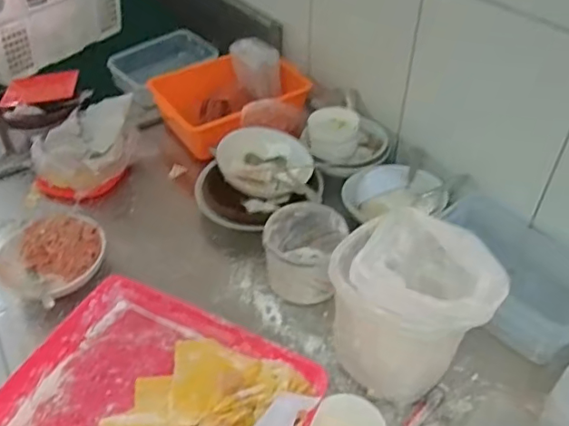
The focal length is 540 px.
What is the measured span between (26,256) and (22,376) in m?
0.222

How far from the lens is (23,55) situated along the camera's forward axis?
131.8 centimetres

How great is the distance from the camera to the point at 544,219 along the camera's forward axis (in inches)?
32.74

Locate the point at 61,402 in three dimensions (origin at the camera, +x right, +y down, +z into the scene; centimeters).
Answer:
(-29.5, 25.2, 69.1)

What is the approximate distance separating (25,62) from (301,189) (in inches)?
35.54

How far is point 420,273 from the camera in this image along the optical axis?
2.364 ft

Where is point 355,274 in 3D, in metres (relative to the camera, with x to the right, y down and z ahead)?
(0.082, 0.071, 0.628)

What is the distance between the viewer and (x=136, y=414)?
677 millimetres

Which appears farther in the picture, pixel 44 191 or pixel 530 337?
pixel 44 191

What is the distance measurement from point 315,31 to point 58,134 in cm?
59.1

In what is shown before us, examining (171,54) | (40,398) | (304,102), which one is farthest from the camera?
(171,54)

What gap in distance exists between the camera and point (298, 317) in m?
0.805

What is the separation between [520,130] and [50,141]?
2.845 ft

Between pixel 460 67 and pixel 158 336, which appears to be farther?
pixel 460 67

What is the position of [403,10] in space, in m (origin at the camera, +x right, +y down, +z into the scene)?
(0.248, -0.425, 1.140)

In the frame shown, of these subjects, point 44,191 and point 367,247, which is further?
point 44,191

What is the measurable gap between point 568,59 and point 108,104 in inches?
32.85

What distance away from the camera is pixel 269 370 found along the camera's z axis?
0.716m

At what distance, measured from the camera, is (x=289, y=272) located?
0.834 m

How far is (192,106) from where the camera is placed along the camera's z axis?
115.1cm

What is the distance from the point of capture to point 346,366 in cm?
71.0

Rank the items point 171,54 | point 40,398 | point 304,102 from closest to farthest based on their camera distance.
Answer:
point 40,398 → point 304,102 → point 171,54

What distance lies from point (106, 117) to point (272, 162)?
0.383m
